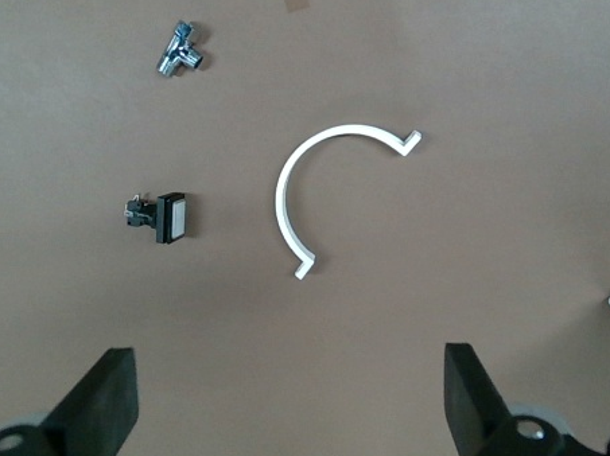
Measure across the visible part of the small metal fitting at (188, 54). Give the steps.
True span ≈ 3.7 cm
Edge pixels: (168, 45), (201, 60)
Apparent span = sqrt((201 - 168)^2 + (60 - 45)^2) = 36 px
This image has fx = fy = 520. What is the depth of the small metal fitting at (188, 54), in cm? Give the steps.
Depth = focal length * true span / apparent span = 520 * 3.7 / 36 = 53.4 cm
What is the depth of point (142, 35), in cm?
55.1
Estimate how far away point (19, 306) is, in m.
0.597
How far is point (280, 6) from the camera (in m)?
0.538
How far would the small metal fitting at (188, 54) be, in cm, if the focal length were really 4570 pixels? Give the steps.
Depth = focal length * true span / apparent span = 4570 * 3.7 / 36 = 469.7 cm
